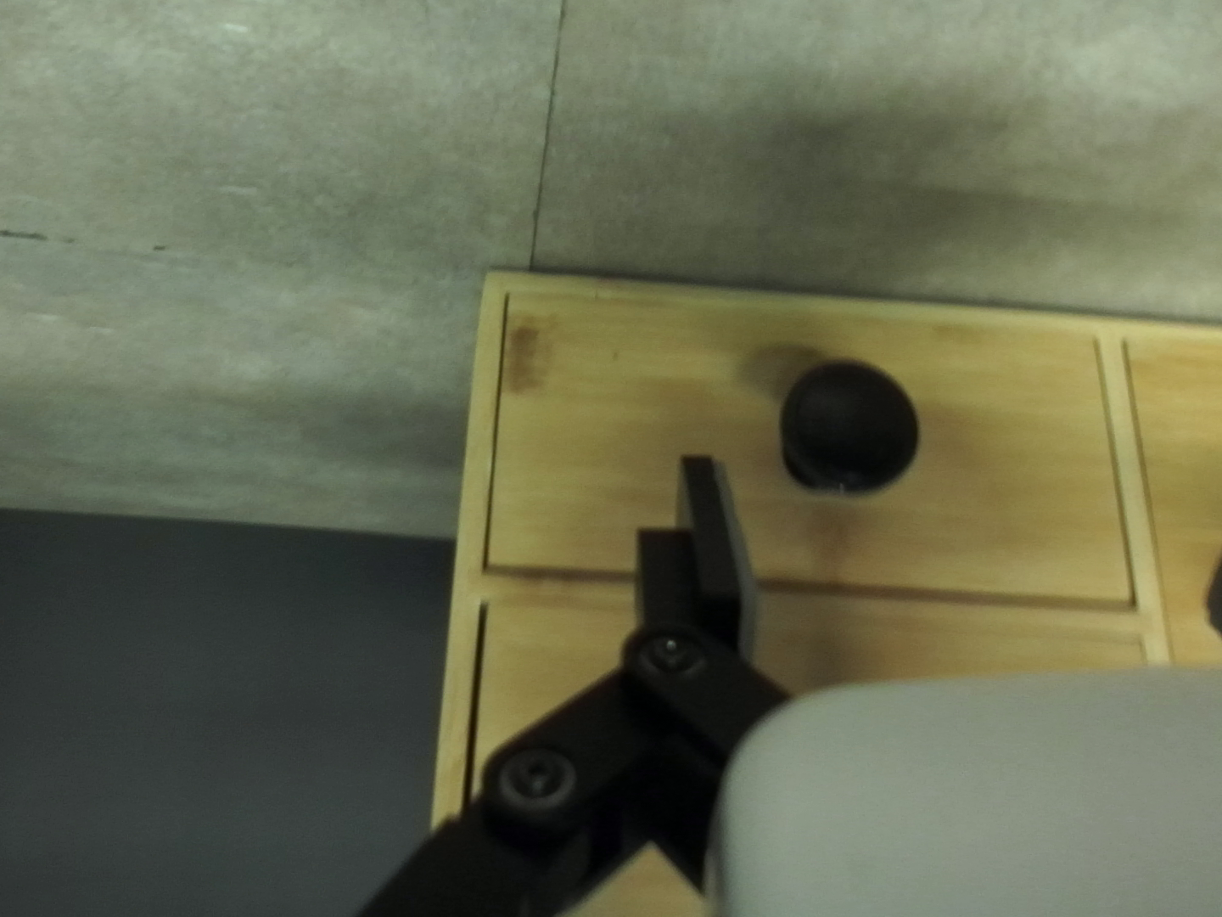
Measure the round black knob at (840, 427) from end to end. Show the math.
True span ≈ 3.0 cm
Opposite edges: (781, 427), (917, 427)
Apparent span = 917 - 781 = 136 px
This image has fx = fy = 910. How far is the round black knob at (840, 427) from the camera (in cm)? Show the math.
Depth = focal length * true span / apparent span = 910 * 3.0 / 136 = 20.1 cm
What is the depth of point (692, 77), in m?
0.169
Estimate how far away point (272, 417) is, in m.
0.351
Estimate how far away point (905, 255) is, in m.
0.223
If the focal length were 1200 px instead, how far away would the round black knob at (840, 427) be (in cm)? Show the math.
Depth = focal length * true span / apparent span = 1200 * 3.0 / 136 = 26.5 cm
